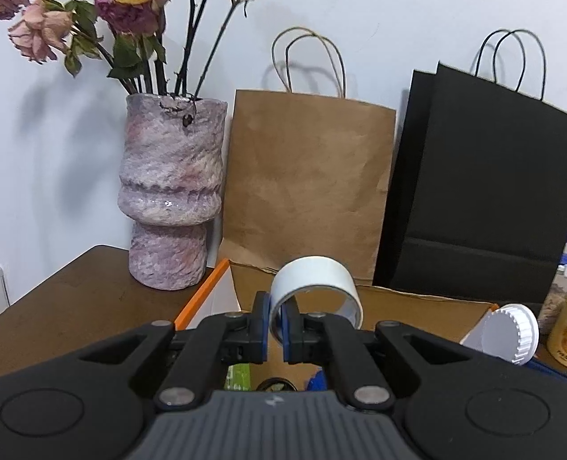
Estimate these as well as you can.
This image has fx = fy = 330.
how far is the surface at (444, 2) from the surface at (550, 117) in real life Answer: 0.224 metres
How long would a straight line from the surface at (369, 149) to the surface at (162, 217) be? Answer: 0.255 metres
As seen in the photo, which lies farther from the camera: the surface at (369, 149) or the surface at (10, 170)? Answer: The surface at (10, 170)
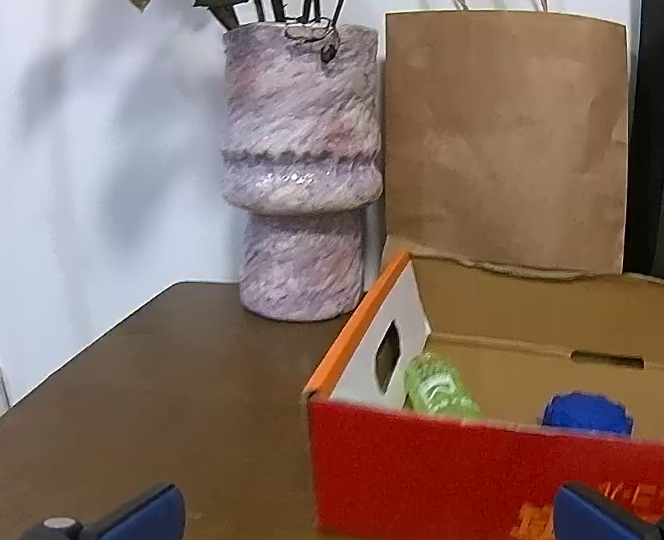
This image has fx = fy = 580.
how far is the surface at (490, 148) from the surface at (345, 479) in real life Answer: 0.315 metres
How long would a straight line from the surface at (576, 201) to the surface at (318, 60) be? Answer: 0.230 metres
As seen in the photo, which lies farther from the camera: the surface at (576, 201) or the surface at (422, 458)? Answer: The surface at (576, 201)
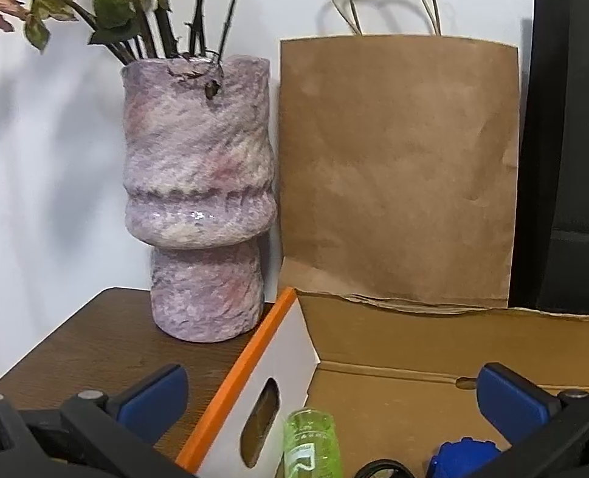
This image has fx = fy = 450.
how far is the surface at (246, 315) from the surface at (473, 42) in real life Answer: 0.305 metres
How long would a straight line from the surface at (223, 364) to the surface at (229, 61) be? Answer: 0.240 metres
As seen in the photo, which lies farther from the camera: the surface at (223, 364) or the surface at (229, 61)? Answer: The surface at (223, 364)
